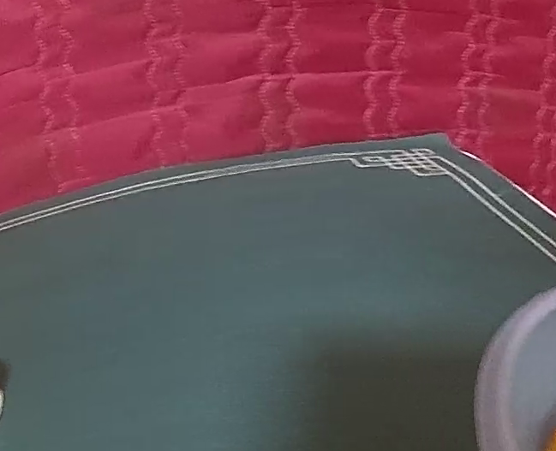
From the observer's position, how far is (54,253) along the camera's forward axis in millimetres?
368

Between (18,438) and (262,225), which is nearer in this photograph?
(18,438)

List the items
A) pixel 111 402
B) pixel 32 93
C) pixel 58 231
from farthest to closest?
pixel 32 93, pixel 58 231, pixel 111 402

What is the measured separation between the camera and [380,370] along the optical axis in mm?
230

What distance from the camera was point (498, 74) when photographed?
0.52 meters

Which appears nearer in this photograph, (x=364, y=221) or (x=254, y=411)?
(x=254, y=411)

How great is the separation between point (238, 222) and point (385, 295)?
0.436ft

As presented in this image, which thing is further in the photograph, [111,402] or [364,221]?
[364,221]

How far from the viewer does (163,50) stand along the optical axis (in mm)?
454

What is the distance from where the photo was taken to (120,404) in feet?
0.74

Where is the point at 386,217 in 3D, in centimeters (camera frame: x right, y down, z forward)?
(7.6, -0.6, 37.0)

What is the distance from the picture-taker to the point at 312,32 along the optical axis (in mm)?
473

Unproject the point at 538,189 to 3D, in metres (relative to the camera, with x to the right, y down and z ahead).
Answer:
(0.298, -0.055, 0.571)

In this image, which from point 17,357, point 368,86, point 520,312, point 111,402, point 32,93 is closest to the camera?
point 520,312

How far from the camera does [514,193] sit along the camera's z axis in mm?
407

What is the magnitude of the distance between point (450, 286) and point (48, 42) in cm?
39.8

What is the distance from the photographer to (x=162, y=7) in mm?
438

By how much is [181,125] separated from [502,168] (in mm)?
343

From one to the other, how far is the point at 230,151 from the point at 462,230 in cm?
24.0

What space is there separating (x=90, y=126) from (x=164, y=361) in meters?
0.29

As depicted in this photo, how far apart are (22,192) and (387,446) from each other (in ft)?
1.37

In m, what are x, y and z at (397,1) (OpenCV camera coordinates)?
(0.096, -0.222, 0.472)

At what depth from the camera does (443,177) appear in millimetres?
435
